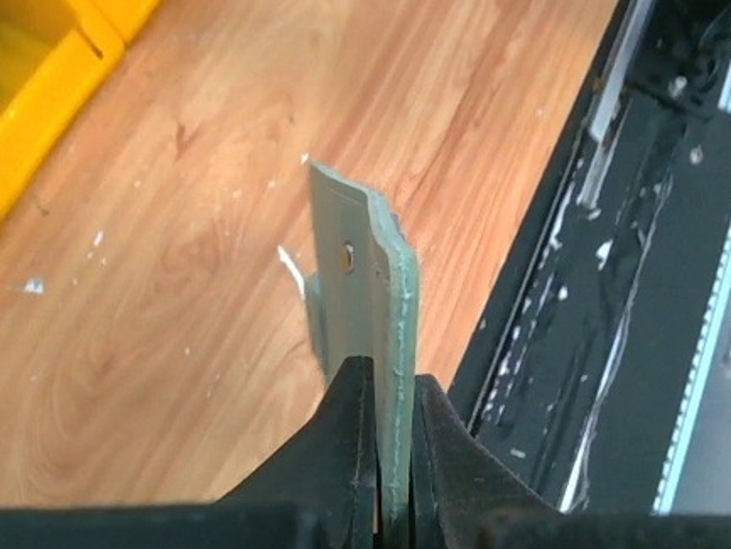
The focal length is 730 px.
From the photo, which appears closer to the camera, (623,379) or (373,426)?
(373,426)

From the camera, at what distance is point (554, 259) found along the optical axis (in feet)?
1.497

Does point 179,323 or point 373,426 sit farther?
point 179,323

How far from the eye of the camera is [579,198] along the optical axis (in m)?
0.473

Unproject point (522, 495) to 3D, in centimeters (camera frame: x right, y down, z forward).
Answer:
(1.8, 2.6, 8.4)

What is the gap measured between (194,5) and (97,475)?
28.1cm

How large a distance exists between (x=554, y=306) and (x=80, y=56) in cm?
30.2

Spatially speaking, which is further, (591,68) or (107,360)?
(591,68)

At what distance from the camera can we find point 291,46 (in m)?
0.462

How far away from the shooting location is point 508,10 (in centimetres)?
50.5

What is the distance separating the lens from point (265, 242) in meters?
0.421

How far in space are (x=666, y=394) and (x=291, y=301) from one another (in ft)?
0.778

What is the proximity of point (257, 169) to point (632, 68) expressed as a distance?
0.278 m

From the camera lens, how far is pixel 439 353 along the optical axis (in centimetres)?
42.2

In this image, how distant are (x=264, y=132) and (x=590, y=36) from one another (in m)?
0.247

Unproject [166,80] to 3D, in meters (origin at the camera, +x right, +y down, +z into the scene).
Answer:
(-0.117, -0.114, 0.438)

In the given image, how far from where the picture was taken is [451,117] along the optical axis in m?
0.471

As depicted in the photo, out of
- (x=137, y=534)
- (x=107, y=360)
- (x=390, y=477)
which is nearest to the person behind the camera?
(x=137, y=534)

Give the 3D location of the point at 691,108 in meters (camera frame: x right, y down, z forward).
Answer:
(0.231, -0.117, 0.506)

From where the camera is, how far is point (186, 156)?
0.427m

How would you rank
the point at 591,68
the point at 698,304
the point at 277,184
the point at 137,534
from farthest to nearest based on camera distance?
the point at 591,68, the point at 698,304, the point at 277,184, the point at 137,534

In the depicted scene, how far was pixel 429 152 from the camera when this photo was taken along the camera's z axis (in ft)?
1.508
